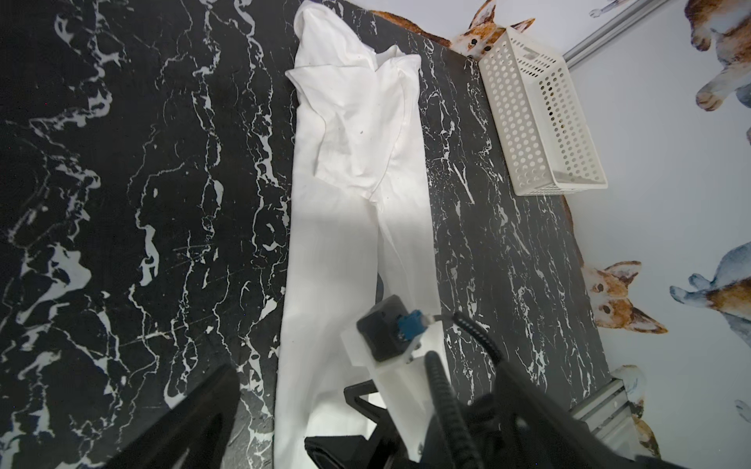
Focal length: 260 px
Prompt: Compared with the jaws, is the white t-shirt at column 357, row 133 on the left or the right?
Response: left

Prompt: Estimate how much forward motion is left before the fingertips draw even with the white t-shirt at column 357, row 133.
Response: 13in

